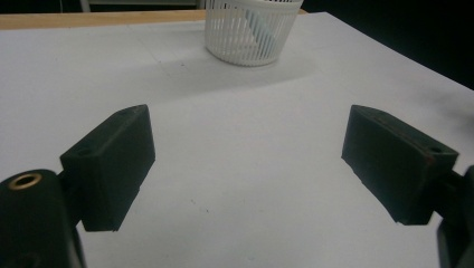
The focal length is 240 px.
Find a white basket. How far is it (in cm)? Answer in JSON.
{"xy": [249, 25], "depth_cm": 31.4}
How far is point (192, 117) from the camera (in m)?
0.262
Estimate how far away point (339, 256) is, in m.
0.186
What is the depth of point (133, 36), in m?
0.363
